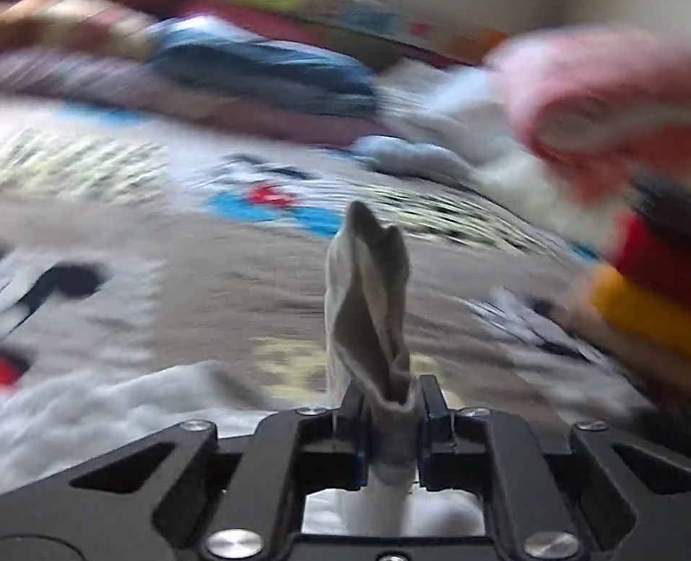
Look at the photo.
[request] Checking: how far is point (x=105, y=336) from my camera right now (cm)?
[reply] roughly 34.7 cm
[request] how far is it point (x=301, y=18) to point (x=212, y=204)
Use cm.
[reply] roughly 112.1 cm
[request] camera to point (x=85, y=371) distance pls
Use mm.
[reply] roughly 307 mm
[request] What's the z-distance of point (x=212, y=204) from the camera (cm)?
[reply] roughly 65.5 cm
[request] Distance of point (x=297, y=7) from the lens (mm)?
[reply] roughly 1499 mm
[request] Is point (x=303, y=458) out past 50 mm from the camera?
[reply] yes
